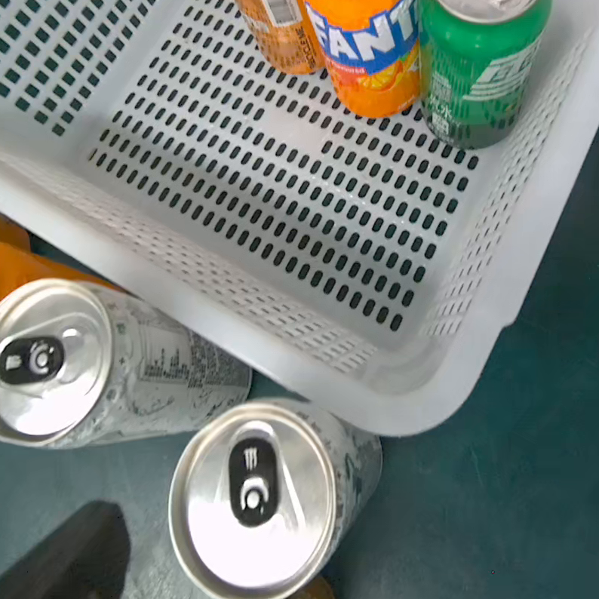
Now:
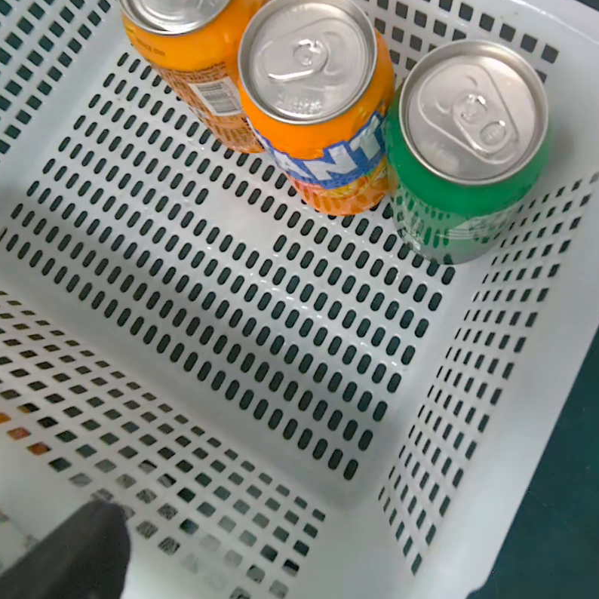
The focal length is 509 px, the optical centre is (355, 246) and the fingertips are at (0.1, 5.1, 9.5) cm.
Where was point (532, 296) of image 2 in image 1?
[541, 128]
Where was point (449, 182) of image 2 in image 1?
[471, 23]
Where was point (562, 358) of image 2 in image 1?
[566, 158]
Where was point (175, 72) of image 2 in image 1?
out of view
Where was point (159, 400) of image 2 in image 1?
[232, 273]
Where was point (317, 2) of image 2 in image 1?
out of view
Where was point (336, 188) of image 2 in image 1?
[377, 74]
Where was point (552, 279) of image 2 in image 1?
[557, 112]
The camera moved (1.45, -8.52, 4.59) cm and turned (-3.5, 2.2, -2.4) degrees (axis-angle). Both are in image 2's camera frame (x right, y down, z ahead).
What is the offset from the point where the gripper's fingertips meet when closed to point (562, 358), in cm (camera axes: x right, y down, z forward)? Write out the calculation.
In image 1: (566, 158)
Lens distortion: small
With the camera's turn undone = (566, 158) rotated by (3.5, -2.2, 2.4) degrees = (550, 136)
Disparity in y = 136 − 358 = -222 px
Pixels from centre = 136 − 246 = -110 px
Depth = (focal length × move down − pixels from centre × move ahead) ÷ disparity = (509 × (-8.52) − (-110) × 4.59) ÷ (-222) = (-4336.68 − (-504.9)) ÷ (-222) = -3831.78 ÷ (-222) = 17.3 cm
Right of the camera ≈ 7.0 cm
Down from the camera ≈ 3.6 cm
Offset = (right, down, depth) − fingertips = (7.0, 3.6, 17.3) − (0.1, 5.1, 9.5) = (6.9, -1.5, 7.8) cm
Between the fingers? no
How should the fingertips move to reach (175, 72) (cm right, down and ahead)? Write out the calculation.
In image 1: out of view, so can't triangulate
Depth ≈ 21.9 cm
Right of the camera ≈ -7.8 cm
Down from the camera ≈ -7.0 cm
Offset = (right, down, depth) − fingertips = (-7.8, -7.0, 21.9) − (0.1, 5.1, 9.5) = (-7.9, -12.1, 12.4) cm
Between the fingers? no
